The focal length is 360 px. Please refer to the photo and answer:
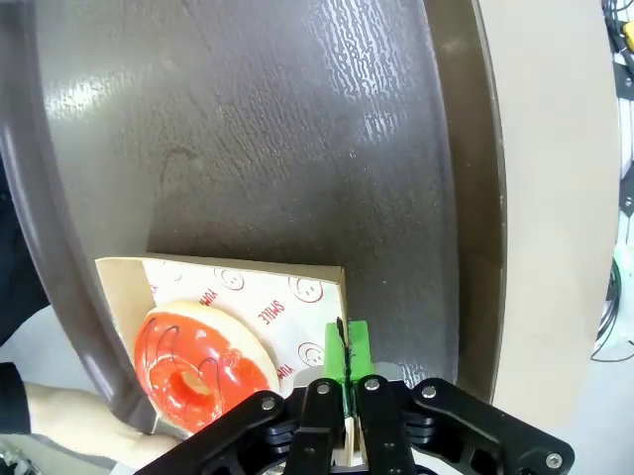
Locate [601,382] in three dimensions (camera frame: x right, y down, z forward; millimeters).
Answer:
(916, 450, 824)

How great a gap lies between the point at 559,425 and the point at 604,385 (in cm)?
59.3

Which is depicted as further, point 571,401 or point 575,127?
point 571,401

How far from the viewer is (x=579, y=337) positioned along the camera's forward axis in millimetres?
430

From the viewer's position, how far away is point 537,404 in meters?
0.49

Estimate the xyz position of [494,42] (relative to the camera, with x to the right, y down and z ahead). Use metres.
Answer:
(0.194, -0.217, 0.314)

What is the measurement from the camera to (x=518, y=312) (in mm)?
428

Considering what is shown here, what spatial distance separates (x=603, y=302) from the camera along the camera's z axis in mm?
403

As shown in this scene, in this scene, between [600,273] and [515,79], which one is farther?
[600,273]

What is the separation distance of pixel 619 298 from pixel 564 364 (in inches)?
8.29

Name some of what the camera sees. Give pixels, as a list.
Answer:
- red-iced donut [202, 363]
- dark serving tray [298, 129]
- brown cardboard dish [267, 296]

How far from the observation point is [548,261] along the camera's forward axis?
39.6cm

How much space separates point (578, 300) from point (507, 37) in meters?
0.36

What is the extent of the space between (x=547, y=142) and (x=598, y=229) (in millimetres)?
145

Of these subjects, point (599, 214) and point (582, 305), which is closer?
point (599, 214)

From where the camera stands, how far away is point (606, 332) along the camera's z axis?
540mm

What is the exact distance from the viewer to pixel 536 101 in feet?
1.08

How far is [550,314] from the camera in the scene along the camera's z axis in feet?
1.39
